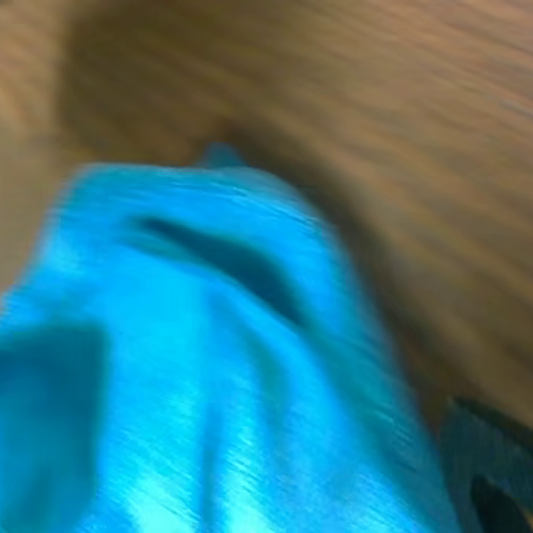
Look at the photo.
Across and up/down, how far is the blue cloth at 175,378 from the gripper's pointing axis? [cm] left by 0.7 cm, down by 2.1 cm
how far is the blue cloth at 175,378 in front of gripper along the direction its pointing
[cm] 4.7 cm
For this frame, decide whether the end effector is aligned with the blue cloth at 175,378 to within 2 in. yep
